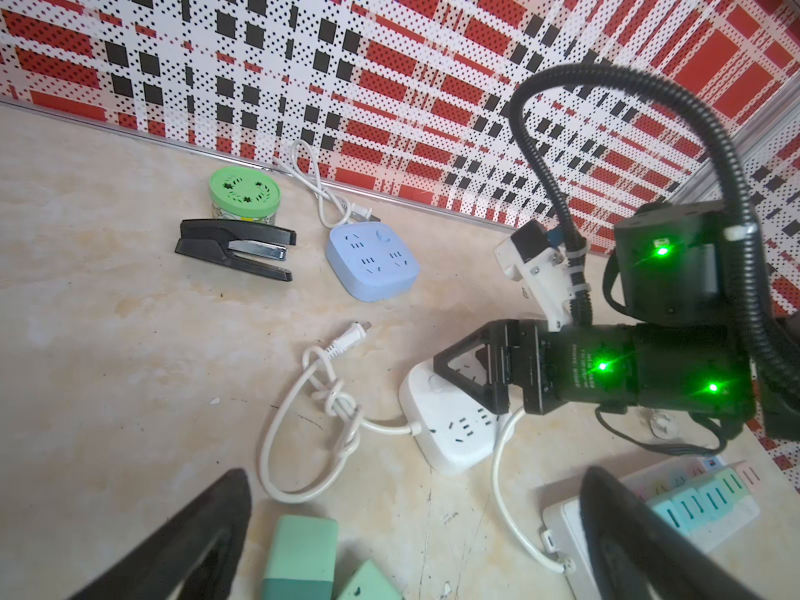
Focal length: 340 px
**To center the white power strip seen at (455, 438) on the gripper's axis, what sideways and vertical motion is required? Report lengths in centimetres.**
right 3.9 centimetres / down 15.3 centimetres

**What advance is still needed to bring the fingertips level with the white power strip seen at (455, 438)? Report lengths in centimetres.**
15.4 centimetres

